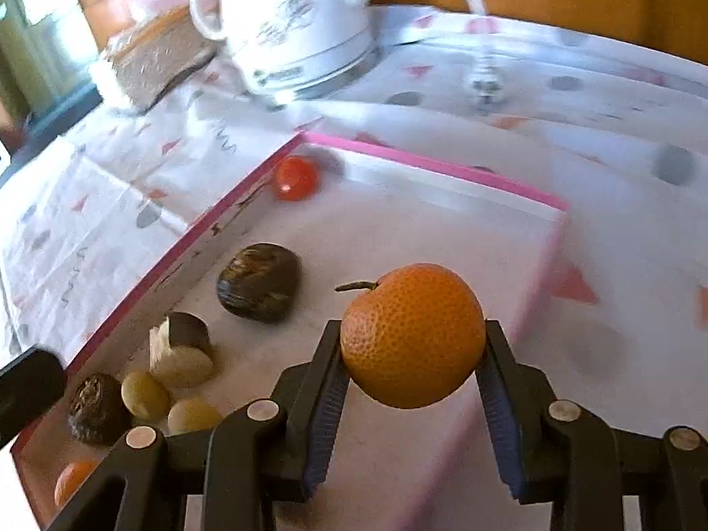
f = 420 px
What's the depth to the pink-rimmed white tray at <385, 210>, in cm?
I'd say 24.9 cm.
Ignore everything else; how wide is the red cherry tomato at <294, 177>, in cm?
About 3.0 cm, judging by the image.
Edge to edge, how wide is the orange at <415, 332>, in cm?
I'd say 3.7 cm.
